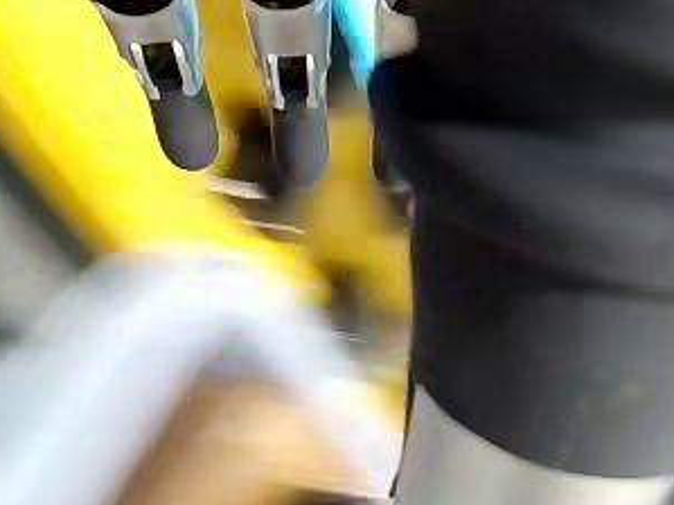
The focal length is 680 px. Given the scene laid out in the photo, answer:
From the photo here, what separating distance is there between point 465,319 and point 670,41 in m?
0.04

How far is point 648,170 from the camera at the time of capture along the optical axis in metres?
0.06

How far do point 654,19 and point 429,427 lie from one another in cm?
6.1

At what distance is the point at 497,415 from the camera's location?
3.31 inches

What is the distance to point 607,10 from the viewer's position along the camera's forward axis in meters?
0.06

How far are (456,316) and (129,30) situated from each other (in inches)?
4.10

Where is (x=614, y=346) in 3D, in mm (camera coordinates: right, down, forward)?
(31, 10, 72)

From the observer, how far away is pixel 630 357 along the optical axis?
0.238 feet

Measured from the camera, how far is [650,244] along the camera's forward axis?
0.07 m

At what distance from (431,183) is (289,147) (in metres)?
0.12

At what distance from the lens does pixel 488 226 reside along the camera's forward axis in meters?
0.07

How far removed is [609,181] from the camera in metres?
0.07

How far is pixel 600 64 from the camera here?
6.1 cm

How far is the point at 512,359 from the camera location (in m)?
0.08

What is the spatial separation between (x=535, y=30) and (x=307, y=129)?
0.12 m

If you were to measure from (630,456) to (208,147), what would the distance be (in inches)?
5.33

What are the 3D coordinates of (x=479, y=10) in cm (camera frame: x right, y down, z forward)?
(1.4, -2.3, 6.7)

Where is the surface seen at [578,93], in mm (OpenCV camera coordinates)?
(22, -15, 64)
